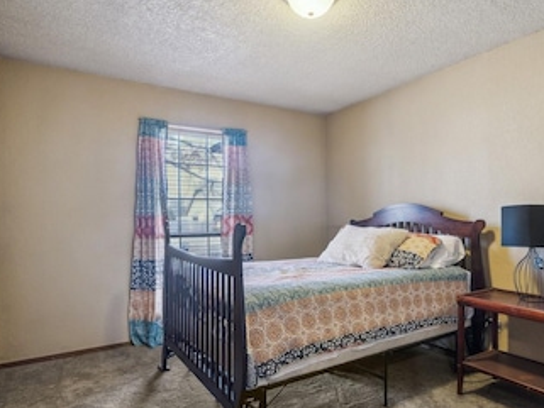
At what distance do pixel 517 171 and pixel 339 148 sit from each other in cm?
220

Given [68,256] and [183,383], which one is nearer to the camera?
[183,383]

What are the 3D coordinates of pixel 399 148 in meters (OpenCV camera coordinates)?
(1.28, -0.55, 3.85)

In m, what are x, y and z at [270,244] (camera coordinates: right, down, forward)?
(0.02, 0.47, 4.52)

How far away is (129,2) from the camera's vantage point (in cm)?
251

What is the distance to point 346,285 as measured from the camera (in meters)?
2.44

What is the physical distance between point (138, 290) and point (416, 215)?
2.65 metres

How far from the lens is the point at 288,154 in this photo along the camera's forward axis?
468 centimetres

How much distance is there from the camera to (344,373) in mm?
2972

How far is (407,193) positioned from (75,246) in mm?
3050

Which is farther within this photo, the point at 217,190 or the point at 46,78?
the point at 217,190

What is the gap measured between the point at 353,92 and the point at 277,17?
1.65 meters

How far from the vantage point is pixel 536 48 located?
8.73 ft

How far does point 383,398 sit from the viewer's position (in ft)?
8.13

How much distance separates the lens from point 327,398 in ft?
8.38

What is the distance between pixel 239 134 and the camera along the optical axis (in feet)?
14.2

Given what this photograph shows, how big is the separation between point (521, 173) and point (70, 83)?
3769 millimetres

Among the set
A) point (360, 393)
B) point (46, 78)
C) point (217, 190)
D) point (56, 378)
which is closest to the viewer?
point (360, 393)

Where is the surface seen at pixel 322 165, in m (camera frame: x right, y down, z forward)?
(0.66, -0.47, 4.89)

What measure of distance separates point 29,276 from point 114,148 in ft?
4.23

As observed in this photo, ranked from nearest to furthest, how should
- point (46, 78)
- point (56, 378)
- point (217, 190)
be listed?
point (56, 378), point (46, 78), point (217, 190)

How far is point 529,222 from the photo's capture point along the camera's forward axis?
7.47 ft

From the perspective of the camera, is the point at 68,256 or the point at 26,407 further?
the point at 68,256
